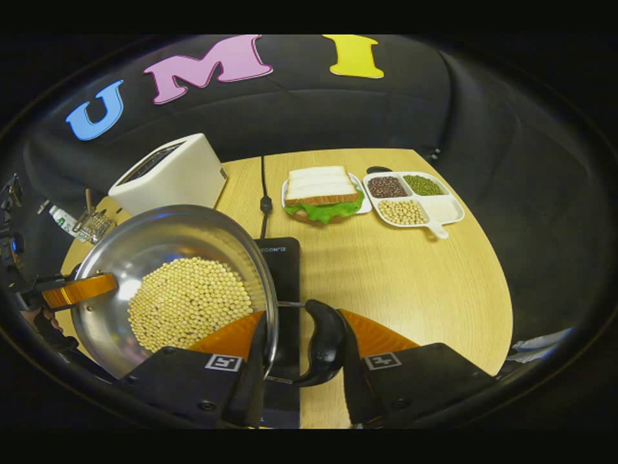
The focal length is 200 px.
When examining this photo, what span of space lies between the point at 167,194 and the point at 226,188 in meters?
0.160

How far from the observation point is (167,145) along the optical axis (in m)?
0.254

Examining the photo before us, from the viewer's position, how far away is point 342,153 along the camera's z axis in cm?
40.8

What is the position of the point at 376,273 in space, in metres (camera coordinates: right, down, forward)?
(0.079, 0.054, 0.214)

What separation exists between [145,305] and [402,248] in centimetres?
33.5

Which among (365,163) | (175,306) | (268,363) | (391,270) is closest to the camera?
(268,363)

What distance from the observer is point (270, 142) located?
506mm

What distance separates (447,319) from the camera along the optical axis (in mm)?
162

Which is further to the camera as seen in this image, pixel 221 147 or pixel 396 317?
pixel 221 147

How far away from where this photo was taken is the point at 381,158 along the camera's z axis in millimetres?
392

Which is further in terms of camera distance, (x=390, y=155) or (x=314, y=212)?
(x=390, y=155)

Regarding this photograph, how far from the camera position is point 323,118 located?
0.444 meters

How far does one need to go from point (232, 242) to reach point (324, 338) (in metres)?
0.124

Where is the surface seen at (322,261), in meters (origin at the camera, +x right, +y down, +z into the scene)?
(0.017, 0.040, 0.231)

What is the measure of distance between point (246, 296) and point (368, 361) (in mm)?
137

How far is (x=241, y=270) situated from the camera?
0.586 feet

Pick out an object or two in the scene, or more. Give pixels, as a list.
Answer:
- plate [364,206]

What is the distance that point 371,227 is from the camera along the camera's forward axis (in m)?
0.259
